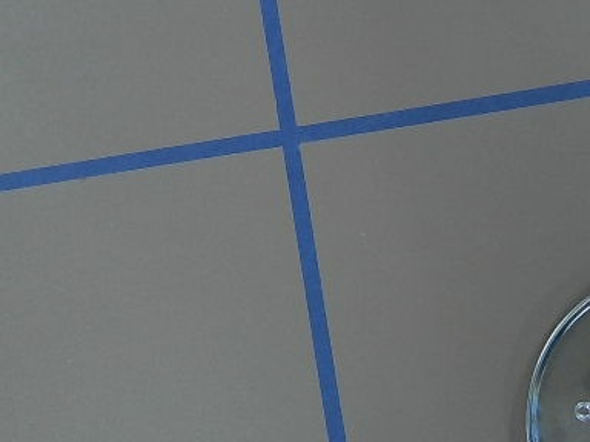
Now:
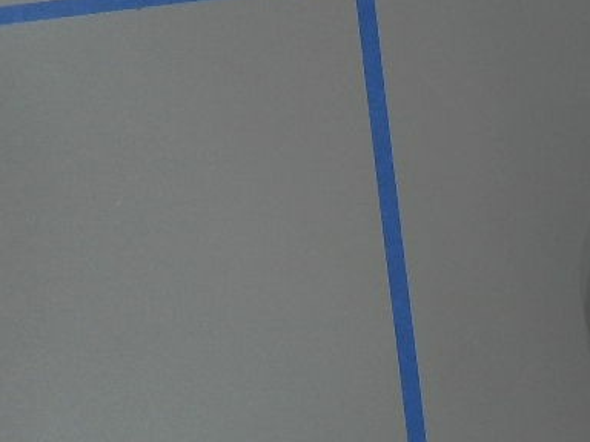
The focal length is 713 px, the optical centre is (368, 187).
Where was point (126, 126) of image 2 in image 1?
[74, 289]
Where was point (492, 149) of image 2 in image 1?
[416, 295]
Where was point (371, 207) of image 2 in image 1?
[306, 355]
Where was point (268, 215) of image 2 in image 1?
[210, 367]
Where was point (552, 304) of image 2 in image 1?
[479, 438]
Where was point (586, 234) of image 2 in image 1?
[507, 370]
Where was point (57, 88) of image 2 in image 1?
[8, 255]
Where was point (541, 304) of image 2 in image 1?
[469, 439]
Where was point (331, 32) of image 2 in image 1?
[262, 193]
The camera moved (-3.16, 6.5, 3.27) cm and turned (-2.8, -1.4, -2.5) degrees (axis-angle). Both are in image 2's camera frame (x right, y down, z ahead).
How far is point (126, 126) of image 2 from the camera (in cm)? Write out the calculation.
In image 1: (74, 289)
Lens distortion: small
With the camera's turn undone = (74, 289) rotated by (2.8, 1.4, 2.5) degrees = (92, 241)
Parallax in y = 241 - 126 = 115 px
Pixels from centre = 241 - 187 = 54 px
Depth = (focal length * move down - pixels from centre * move ahead) / parallax = (713 * 6.5 - 54 * 3.27) / 115 = (4634.5 - 176.58) / 115 = 4457.92 / 115 = 38.8 cm
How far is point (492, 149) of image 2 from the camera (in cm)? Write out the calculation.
In image 1: (416, 295)
Lens distortion: small
With the camera's turn undone = (416, 295) rotated by (2.8, 1.4, 2.5) degrees = (429, 262)
Parallax in y = 262 - 149 = 113 px
Pixels from centre = 262 - 187 = 75 px
Depth = (focal length * move down - pixels from centre * move ahead) / parallax = (713 * 6.5 - 75 * 3.27) / 113 = (4634.5 - 245.25) / 113 = 4389.25 / 113 = 38.8 cm
